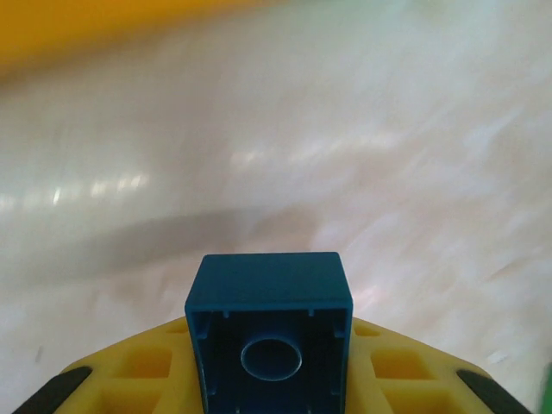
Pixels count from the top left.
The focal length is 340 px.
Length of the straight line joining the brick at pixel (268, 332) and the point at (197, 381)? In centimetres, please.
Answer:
That's roughly 1.6 centimetres.
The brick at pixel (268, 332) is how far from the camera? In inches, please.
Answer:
About 2.7 inches.
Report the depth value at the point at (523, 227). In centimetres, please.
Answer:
About 15.2 centimetres.
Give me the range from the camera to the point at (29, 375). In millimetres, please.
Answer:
Roughly 114 millimetres.
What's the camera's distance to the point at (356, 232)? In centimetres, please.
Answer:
Depth: 13.3 centimetres.
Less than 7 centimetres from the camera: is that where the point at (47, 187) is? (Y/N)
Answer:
N.
